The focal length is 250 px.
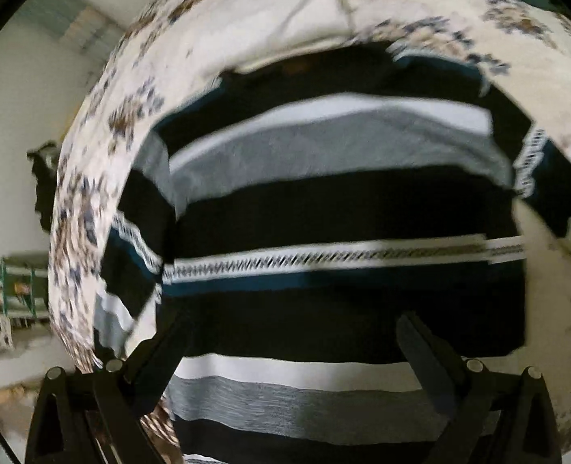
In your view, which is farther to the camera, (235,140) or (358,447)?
(235,140)

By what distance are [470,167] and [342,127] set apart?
135 millimetres

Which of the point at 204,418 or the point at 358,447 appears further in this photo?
the point at 204,418

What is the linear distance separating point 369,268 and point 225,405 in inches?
8.62

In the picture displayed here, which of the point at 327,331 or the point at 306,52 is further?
the point at 306,52

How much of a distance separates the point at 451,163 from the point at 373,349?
0.184 meters

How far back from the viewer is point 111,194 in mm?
375

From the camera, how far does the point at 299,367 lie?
20.8cm

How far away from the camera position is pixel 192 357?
24.9 cm

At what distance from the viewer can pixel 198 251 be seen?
0.265 metres

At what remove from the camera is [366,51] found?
0.745ft

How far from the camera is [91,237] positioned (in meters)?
0.386

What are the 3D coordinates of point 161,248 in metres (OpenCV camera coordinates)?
(-0.155, 0.019, 0.285)

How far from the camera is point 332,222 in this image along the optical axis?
22.0 centimetres

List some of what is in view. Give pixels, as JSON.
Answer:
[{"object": "floral bedspread", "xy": [251, 25]}]

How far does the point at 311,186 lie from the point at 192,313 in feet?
0.622

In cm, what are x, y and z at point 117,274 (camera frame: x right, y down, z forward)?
(-26.3, 6.3, 31.9)

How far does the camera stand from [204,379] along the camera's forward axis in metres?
0.240
